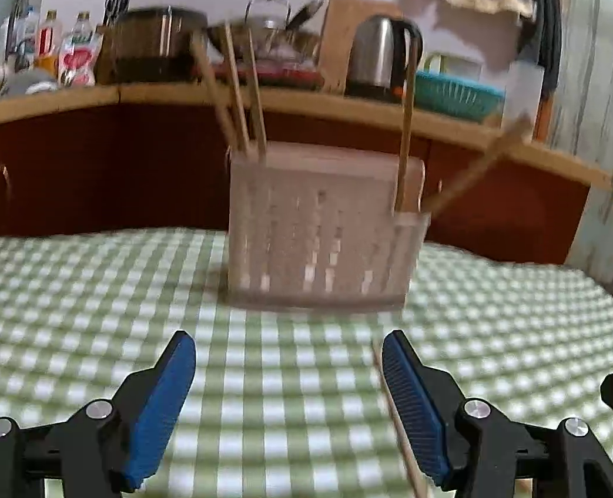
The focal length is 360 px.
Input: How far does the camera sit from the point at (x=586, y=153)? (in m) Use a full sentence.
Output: The distance from the camera to the point at (x=586, y=153) is 1.192 m.
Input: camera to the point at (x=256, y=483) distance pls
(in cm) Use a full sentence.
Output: The range from the camera to the point at (x=256, y=483) is 18.0 cm.
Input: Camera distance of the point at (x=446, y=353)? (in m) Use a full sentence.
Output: The point at (x=446, y=353) appears at a camera distance of 0.313 m.
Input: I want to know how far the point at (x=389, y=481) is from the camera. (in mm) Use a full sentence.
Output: From where the picture was taken, the point at (x=389, y=481) is about 189 mm away.
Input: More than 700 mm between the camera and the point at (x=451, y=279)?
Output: no
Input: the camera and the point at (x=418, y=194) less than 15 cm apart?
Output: no
